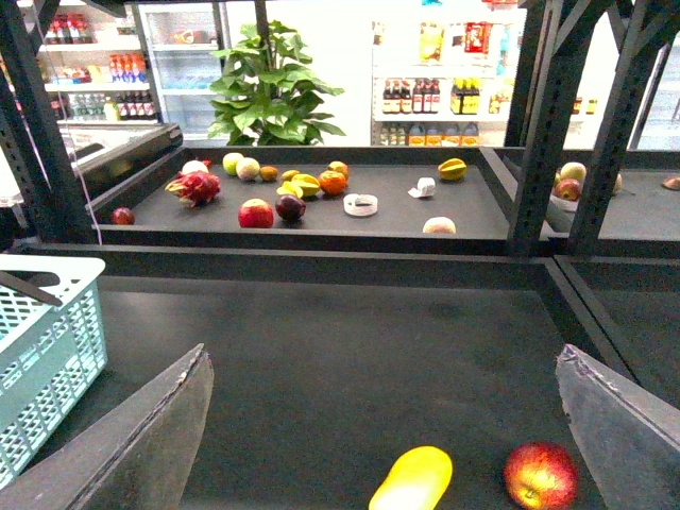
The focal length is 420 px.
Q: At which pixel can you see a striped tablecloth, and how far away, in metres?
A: I don't see any striped tablecloth in this image.
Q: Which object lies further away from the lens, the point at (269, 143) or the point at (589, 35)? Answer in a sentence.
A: The farther one is the point at (269, 143).
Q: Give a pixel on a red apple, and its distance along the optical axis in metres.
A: (542, 474), 0.47 meters
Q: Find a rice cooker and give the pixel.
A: This image doesn't seem to have a rice cooker in it.
